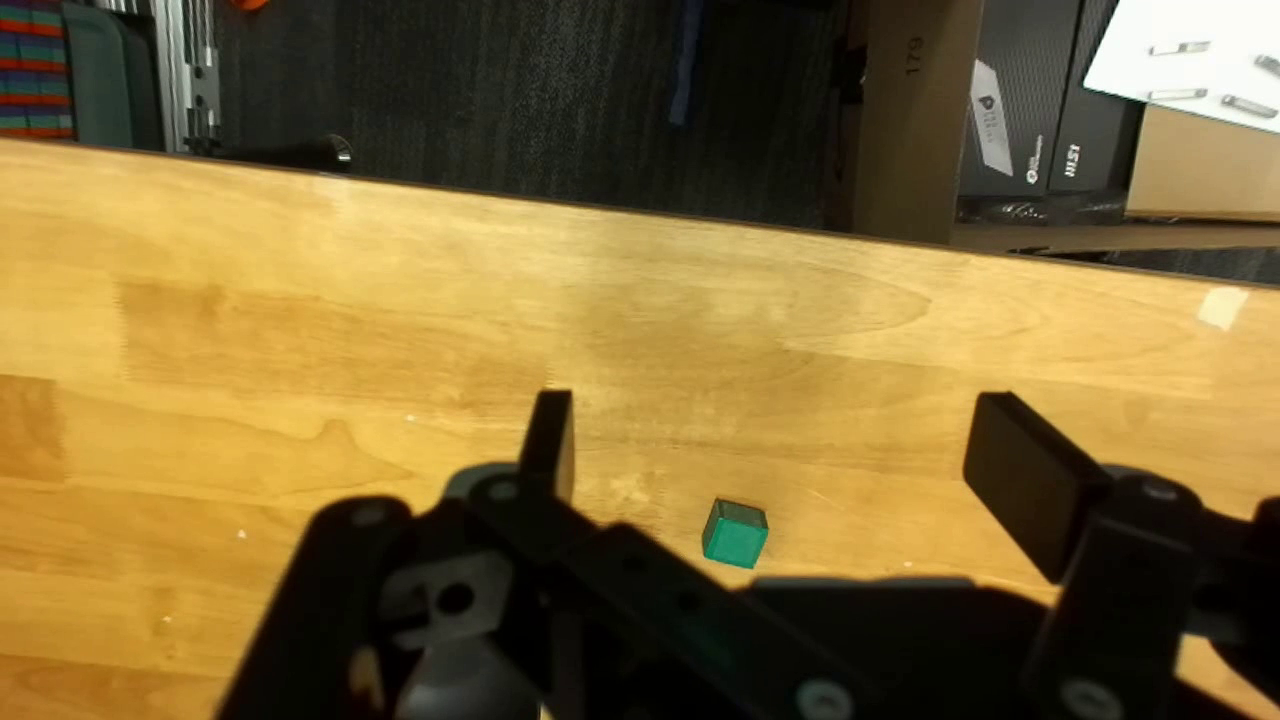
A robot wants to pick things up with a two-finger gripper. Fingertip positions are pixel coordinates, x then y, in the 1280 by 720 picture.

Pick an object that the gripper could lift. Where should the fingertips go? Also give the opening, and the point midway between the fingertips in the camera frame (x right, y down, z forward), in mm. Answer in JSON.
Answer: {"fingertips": [[693, 518], [772, 539]], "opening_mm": 57, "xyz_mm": [61, 112, 496]}

